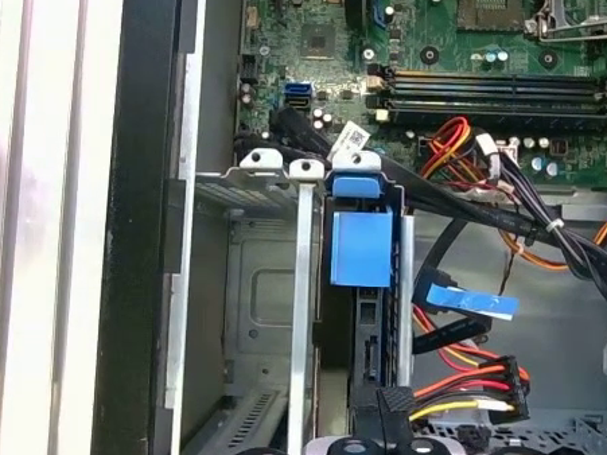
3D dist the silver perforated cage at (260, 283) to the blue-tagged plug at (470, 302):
19.2 cm
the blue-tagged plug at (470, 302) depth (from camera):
17.3 cm
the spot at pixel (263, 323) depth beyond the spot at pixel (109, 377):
16.7 cm
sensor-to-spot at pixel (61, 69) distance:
37.1 cm
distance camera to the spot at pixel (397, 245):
19.8 cm
